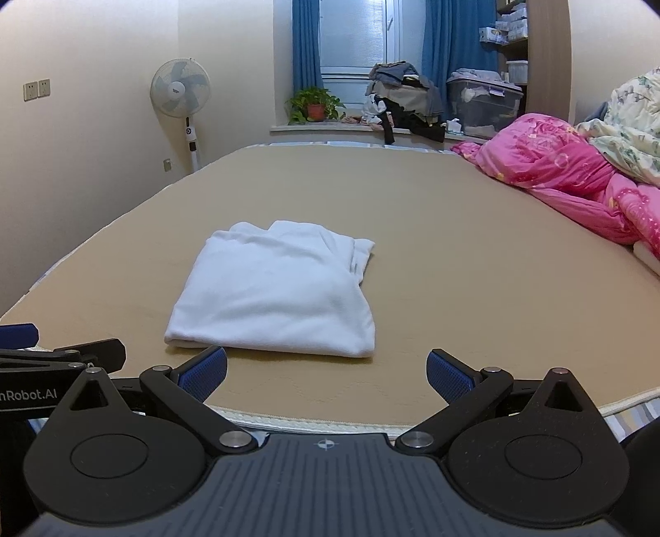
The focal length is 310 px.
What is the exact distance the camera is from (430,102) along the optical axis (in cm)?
201.9

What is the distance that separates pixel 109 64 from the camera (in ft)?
3.689

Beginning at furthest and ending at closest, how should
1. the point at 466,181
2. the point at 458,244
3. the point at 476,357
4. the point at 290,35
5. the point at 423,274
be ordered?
the point at 290,35, the point at 466,181, the point at 458,244, the point at 423,274, the point at 476,357

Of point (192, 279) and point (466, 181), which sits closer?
point (192, 279)

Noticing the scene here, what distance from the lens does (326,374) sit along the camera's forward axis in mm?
313

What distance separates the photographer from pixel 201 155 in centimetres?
206.3

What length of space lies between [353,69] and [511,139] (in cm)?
182.6

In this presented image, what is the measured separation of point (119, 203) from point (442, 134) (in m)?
2.149

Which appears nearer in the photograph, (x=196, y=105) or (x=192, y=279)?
(x=192, y=279)

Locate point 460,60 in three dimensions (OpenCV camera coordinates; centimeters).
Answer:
(116.0, -188.1, 203.1)

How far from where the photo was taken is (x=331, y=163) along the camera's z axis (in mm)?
1127

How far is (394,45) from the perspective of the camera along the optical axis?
2123 millimetres

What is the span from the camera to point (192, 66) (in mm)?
1501

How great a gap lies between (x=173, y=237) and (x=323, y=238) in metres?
0.345

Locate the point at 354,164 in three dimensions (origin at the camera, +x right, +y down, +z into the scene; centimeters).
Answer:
(9.9, -42.0, 111.1)

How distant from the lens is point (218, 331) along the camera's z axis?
333 mm

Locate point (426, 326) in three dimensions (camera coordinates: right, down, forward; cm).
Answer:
(12.4, 6.2, 37.6)

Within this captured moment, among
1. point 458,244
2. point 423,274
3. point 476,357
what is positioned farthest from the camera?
point 458,244

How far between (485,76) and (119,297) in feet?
8.165

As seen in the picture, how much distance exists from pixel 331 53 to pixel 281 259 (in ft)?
8.677

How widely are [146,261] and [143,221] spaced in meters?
0.245

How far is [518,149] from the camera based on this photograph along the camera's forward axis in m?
0.976

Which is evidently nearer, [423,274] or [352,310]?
[352,310]
